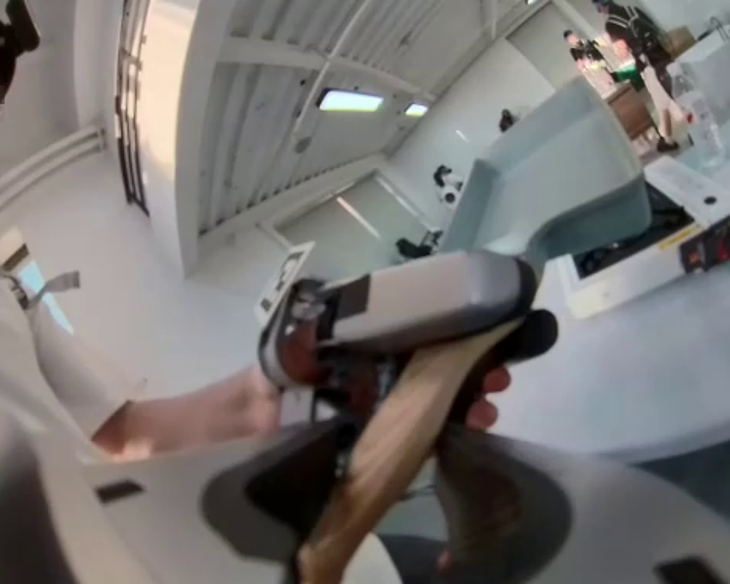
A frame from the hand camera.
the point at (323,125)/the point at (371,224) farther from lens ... The point at (371,224)
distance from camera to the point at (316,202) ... 3.9 m
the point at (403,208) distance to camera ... 5.5 m
